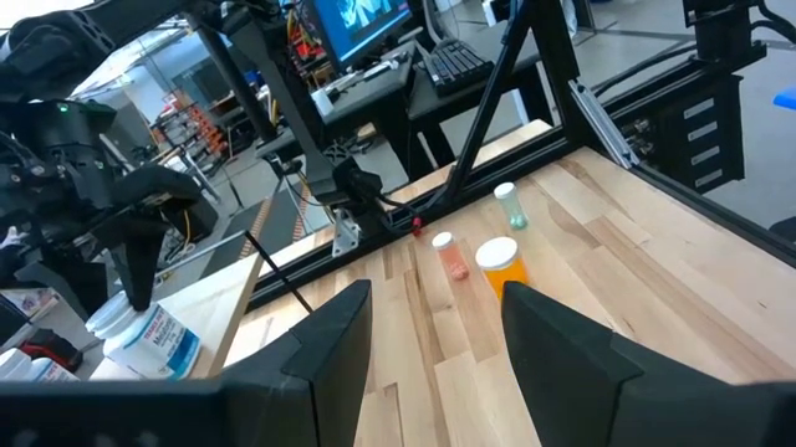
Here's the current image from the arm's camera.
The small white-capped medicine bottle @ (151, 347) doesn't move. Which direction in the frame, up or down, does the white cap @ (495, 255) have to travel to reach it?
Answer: Down
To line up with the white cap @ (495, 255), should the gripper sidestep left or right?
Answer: Right
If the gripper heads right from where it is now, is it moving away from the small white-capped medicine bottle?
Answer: Yes
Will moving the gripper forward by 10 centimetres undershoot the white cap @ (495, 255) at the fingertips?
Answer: Yes
